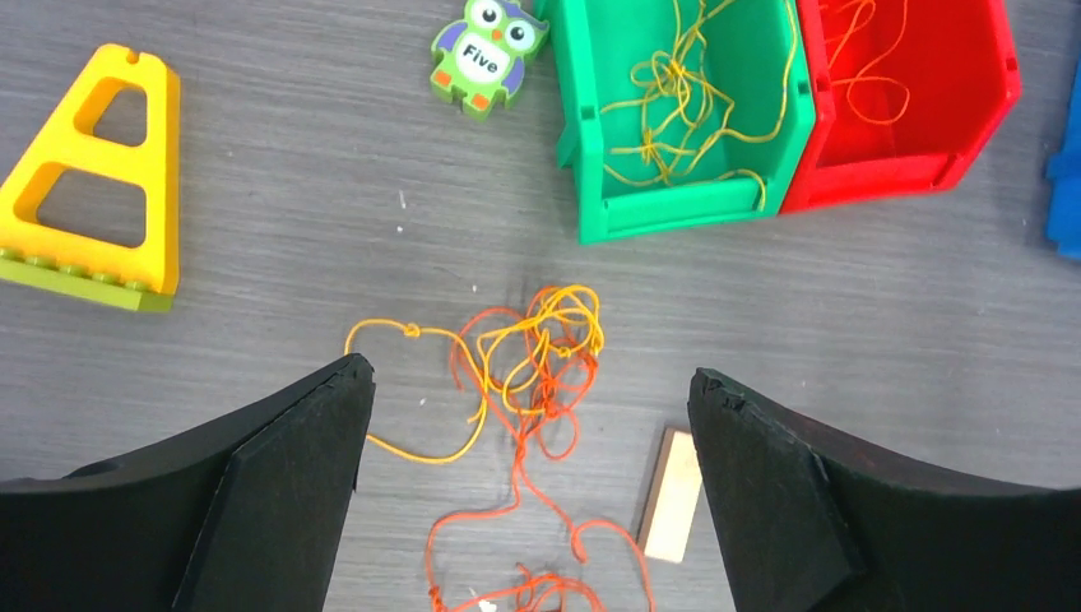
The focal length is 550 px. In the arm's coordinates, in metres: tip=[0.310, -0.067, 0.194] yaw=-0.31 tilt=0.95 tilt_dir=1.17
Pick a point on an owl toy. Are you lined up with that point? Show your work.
Owl toy: at (486, 45)
Going straight down, the gripper lands at: (494, 360)
Offset right in the picture ~ -0.007 m
Offset up in the picture ~ 0.182 m
Picture right, in the arm's axes = (cos(yaw), sin(yaw)) = (cos(-0.31), sin(-0.31)) = (0.952, -0.305)
Picture up, in the arm's axes = (-sin(yaw), cos(yaw)) = (0.305, 0.952)
Move = offset right * picture right + offset up * picture up = -0.007 * (0.952, -0.305) + 0.182 * (0.305, 0.952) = (0.049, 0.175) m
Target = tip + move = (0.310, -0.067) + (0.049, 0.175) = (0.359, 0.108) m
Length of the move = sqrt(0.049**2 + 0.175**2) = 0.182 m
Lined up (within 0.02 m)? 0.182 >= 0.02, so no
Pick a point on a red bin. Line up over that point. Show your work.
Red bin: at (917, 145)
Going straight down, the gripper lands at: (494, 360)
Offset right in the picture ~ 0.266 m
Offset up in the picture ~ 0.136 m
Picture right, in the arm's axes = (cos(yaw), sin(yaw)) = (cos(-0.31), sin(-0.31)) = (0.952, -0.305)
Picture up, in the arm's axes = (-sin(yaw), cos(yaw)) = (0.305, 0.952)
Move = offset right * picture right + offset up * picture up = 0.266 * (0.952, -0.305) + 0.136 * (0.305, 0.952) = (0.295, 0.048) m
Target = tip + move = (0.310, -0.067) + (0.295, 0.048) = (0.605, -0.019) m
Length of the move = sqrt(0.295**2 + 0.048**2) = 0.299 m
Lined up already (within 0.02 m)? 0.299 >= 0.02, so no
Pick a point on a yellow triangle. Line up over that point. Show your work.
Yellow triangle: at (65, 147)
Going straight down, the gripper lands at: (494, 360)
Offset right in the picture ~ -0.227 m
Offset up in the picture ~ 0.113 m
Picture right, in the arm's axes = (cos(yaw), sin(yaw)) = (cos(-0.31), sin(-0.31)) = (0.952, -0.305)
Picture up, in the arm's axes = (-sin(yaw), cos(yaw)) = (0.305, 0.952)
Move = offset right * picture right + offset up * picture up = -0.227 * (0.952, -0.305) + 0.113 * (0.305, 0.952) = (-0.182, 0.177) m
Target = tip + move = (0.310, -0.067) + (-0.182, 0.177) = (0.128, 0.110) m
Length of the move = sqrt((-0.182)**2 + 0.177**2) = 0.254 m
Lined up already (within 0.02 m)? 0.254 >= 0.02, so no
